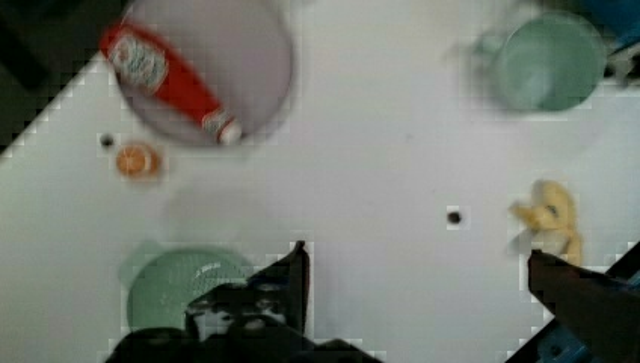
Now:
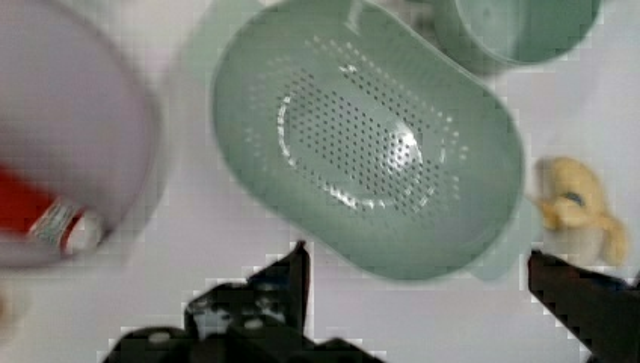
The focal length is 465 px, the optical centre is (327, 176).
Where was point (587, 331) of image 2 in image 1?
on the gripper
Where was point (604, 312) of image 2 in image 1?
on the gripper
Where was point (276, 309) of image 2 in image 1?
on the gripper
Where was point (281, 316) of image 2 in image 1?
on the gripper
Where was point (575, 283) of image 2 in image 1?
on the gripper
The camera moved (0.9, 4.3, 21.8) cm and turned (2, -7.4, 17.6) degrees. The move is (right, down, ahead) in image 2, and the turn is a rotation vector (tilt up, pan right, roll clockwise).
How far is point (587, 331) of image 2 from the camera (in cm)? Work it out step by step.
Same point in image 1: it moves with the camera, so can't triangulate
Depth ≈ 13.5 cm
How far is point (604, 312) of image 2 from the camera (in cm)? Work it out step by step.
Same point in image 1: it moves with the camera, so can't triangulate
Depth ≈ 12.8 cm
